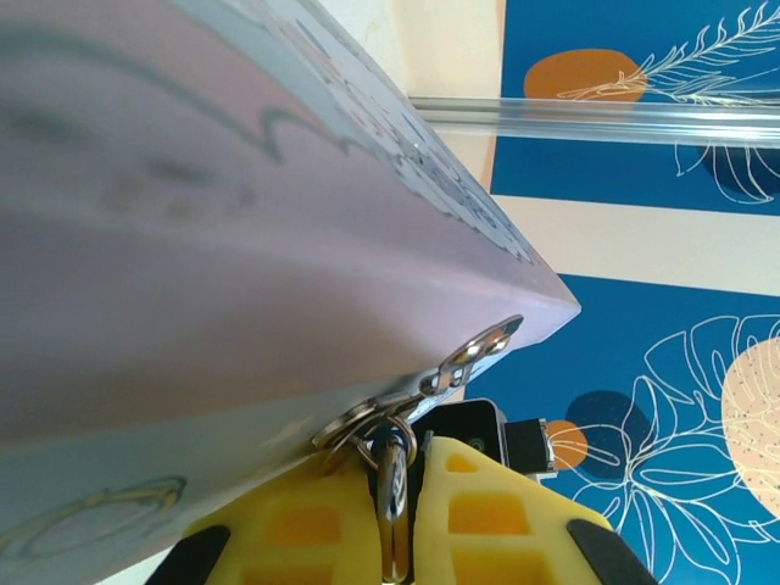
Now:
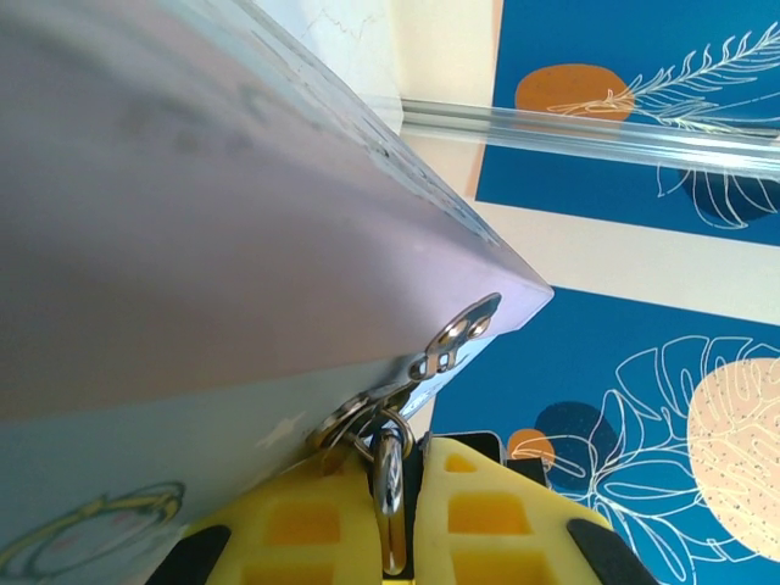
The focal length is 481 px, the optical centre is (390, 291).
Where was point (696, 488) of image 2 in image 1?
[734, 470]
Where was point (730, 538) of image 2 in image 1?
[773, 518]
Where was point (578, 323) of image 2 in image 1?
[603, 311]
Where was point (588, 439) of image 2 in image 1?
[620, 427]
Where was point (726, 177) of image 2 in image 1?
[748, 150]
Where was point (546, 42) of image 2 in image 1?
[553, 29]
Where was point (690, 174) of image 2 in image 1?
[709, 150]
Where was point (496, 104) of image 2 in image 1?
[505, 94]
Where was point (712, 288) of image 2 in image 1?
[739, 266]
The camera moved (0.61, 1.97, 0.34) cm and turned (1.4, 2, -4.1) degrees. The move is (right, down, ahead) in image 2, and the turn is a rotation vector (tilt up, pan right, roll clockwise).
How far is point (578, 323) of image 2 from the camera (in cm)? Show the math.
Same point in image 1: (603, 311)
Lens distortion: small
Without the rotation = (603, 311) rotated by (-1.4, -2, 4.1) degrees = (581, 337)
Disparity in y = 337 - 323 = 14 px
Pixels from centre = 337 - 291 = 46 px
Depth = (focal length × move down - pixels from centre × move ahead) / disparity = (481 × 1.97 - 46 × 0.34) / 14 = (947.57 - 15.64) / 14 = 931.93 / 14 = 66.6 cm
